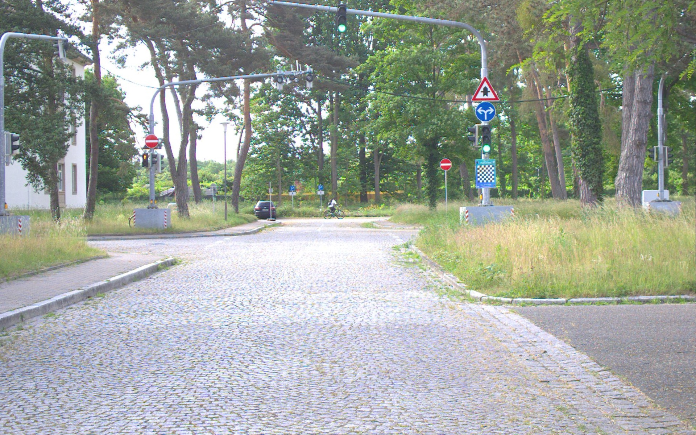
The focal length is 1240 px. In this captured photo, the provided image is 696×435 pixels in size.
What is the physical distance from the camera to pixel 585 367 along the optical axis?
1127cm

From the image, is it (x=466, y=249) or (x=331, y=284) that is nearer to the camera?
(x=331, y=284)

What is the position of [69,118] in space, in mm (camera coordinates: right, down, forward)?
(-11257, -3833, 50665)

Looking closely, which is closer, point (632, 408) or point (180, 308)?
point (632, 408)

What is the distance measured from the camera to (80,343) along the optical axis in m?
13.1

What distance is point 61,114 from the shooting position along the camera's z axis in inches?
1994

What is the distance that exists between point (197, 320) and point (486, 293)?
587 centimetres

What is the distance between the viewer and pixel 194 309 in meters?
16.8

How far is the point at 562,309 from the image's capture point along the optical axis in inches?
662

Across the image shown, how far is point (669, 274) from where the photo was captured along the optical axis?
18292 mm

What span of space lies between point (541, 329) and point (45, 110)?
3964 cm

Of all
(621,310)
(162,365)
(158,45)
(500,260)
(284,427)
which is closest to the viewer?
(284,427)

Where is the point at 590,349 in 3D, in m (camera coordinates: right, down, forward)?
(2.44, 1.34, 12.36)

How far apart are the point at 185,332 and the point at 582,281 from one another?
275 inches

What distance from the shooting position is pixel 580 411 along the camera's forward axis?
9.06 m

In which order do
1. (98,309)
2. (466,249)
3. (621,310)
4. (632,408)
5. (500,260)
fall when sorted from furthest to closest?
(466,249)
(500,260)
(98,309)
(621,310)
(632,408)

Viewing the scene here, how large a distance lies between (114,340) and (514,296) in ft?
23.4

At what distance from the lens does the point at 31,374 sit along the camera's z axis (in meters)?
10.9

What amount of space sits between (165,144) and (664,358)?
4421 centimetres

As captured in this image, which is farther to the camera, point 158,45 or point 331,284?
point 158,45

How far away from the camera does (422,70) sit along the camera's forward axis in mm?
65389

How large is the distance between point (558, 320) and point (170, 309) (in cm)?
531

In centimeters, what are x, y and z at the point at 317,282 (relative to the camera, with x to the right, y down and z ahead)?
(-48, 120, 2152)
